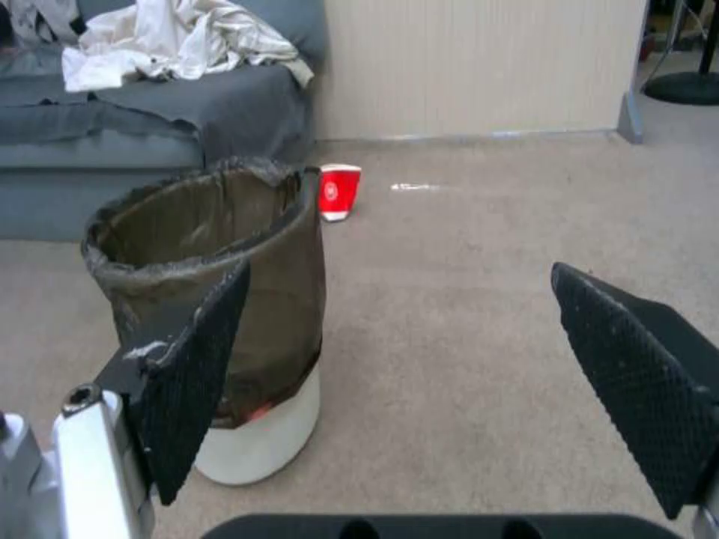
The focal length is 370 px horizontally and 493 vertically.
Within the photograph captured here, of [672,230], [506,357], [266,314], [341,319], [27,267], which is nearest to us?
[266,314]

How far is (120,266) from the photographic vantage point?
12.38 inches

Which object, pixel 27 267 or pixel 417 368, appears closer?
pixel 417 368

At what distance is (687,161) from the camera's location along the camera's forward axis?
109.0 cm

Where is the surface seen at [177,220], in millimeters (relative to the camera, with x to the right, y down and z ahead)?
(-245, -55, 496)

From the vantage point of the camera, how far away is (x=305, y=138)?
1329 millimetres

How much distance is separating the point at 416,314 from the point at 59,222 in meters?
1.01

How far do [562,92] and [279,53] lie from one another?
3.318 feet

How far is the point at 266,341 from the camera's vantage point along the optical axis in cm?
36.7

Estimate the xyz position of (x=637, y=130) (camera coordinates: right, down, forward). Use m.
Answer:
(0.940, -0.365, 1.232)

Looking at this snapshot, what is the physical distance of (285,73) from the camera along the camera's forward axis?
45.76 inches

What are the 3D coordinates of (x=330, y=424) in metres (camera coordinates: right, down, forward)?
(-0.039, 0.156, 0.514)

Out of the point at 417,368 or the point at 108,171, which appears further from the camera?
the point at 108,171

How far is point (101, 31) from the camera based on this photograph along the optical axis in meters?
1.16

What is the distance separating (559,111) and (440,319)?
1052mm

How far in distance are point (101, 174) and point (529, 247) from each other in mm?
1035

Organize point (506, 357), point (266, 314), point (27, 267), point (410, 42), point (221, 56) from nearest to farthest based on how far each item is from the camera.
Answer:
point (266, 314), point (506, 357), point (27, 267), point (221, 56), point (410, 42)

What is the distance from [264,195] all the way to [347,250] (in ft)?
1.24

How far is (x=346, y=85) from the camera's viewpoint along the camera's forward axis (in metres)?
1.45

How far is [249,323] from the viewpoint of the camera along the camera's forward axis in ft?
1.15

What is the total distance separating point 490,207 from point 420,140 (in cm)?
54.6

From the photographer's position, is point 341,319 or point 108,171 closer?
point 341,319

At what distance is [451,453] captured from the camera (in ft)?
1.52
